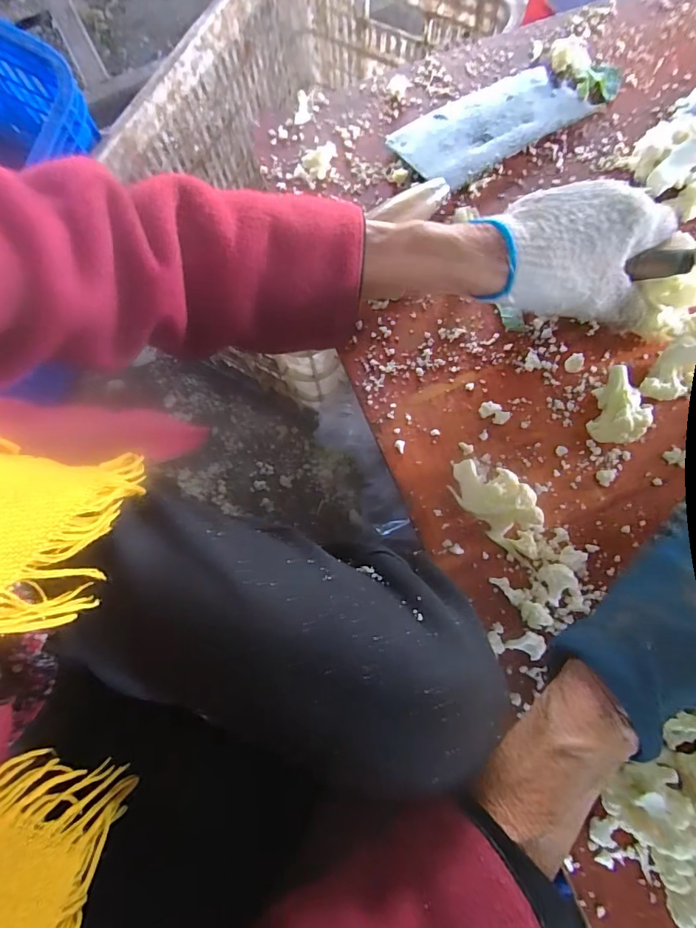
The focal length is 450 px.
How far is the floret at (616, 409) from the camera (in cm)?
31.2
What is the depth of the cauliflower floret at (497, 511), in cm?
29.8
